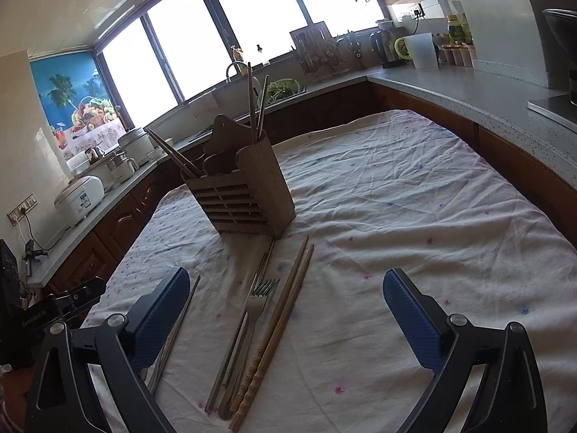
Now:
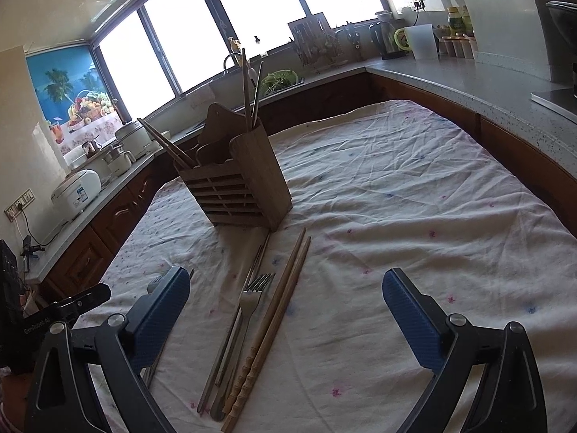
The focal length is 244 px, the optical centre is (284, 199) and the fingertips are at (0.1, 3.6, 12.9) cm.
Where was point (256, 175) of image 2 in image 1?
[261, 184]
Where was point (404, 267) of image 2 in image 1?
[403, 270]
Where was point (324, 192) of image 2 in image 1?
[327, 202]
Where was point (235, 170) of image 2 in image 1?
[241, 180]
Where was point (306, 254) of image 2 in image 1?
[309, 261]
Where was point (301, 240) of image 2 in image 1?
[304, 247]
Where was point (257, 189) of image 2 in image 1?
[262, 199]
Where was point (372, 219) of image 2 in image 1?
[372, 227]
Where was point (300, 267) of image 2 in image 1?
[304, 273]
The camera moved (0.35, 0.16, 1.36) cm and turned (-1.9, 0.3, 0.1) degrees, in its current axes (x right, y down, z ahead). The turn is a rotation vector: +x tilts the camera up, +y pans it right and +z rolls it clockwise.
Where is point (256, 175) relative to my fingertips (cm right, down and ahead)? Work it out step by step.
Same point in image 1: (261, 184)
Lens distortion: small
Corrected for the turn = (261, 184) rotated by (1.9, -0.3, -0.1) degrees = (260, 176)
Shift in x = 260 − 256 = 4 px, too small to triangulate
Depth ≈ 31.0 cm
Right of the camera = (x − centre x) × depth ÷ focal length = (256 − 284) × 31.0 ÷ 244 = -3.6 cm
Down from the camera = (y − centre y) × depth ÷ focal length = (175 − 199) × 31.0 ÷ 244 = -3.0 cm
Offset = (right, down, depth) − fingertips = (-3.6, -3.0, 31.0) − (0.1, 3.6, 12.9) = (-3.7, -6.6, 18.1) cm
Would closing now pinch that exact spot? no
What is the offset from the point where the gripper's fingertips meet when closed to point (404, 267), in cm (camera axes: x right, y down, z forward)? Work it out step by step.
Same point in image 1: (403, 270)
Lens distortion: too large to triangulate
Depth ≈ 20.6 cm
Right of the camera ≈ 11.4 cm
Down from the camera ≈ 6.5 cm
Offset = (right, down, depth) − fingertips = (11.4, 6.5, 20.6) − (0.1, 3.6, 12.9) = (11.3, 2.9, 7.7) cm
Would closing now pinch that exact spot? no
